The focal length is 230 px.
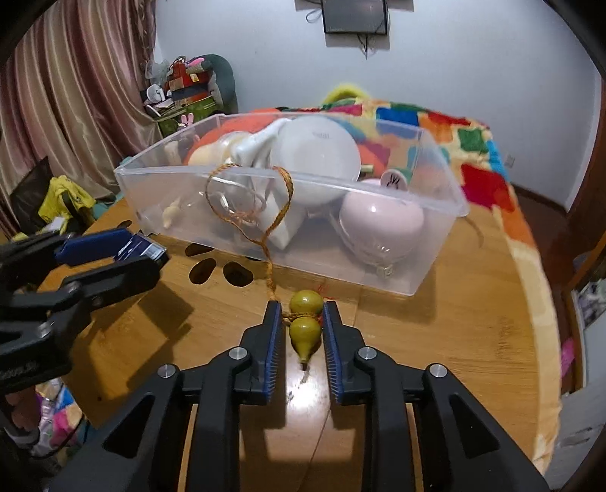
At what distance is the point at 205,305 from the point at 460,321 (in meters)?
0.17

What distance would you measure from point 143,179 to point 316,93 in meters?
1.67

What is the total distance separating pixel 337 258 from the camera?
0.454ft

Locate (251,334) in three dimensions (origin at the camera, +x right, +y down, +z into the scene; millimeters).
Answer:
(-19, 34, 90)

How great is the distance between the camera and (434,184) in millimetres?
136

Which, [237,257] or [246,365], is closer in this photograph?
[246,365]

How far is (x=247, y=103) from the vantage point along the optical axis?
1.59 m

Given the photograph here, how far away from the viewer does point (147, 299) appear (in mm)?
149

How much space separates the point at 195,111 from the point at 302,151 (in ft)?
5.39

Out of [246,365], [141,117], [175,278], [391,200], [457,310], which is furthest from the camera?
[141,117]

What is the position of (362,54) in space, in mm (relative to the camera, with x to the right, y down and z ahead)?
(414, -1272, 1069)

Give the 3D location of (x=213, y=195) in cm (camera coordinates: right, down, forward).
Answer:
(-5.2, -3.4, 13.3)

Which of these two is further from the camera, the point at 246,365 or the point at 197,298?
the point at 197,298

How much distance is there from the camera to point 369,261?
5.15 inches

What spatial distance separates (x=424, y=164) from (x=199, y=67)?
1.83 metres

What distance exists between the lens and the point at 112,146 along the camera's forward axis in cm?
126.9

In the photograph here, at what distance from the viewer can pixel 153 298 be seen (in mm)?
150

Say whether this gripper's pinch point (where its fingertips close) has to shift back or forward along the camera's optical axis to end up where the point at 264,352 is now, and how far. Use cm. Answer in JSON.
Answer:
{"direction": "back", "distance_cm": 5.0}

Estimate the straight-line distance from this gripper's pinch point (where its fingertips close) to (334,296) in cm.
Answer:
2.9

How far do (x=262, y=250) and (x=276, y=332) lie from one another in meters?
0.07

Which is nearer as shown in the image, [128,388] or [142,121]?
[128,388]

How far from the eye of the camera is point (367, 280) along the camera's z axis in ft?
0.47

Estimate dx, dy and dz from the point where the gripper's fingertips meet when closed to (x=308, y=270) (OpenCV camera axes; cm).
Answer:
(0.6, -2.4, 2.6)

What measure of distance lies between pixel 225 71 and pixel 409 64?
1307 mm

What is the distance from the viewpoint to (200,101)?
1327 mm

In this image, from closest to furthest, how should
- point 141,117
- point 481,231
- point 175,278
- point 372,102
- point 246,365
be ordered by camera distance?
1. point 246,365
2. point 175,278
3. point 481,231
4. point 372,102
5. point 141,117

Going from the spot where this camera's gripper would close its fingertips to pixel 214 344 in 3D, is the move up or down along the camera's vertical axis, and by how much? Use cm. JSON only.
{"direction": "down", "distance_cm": 1.9}
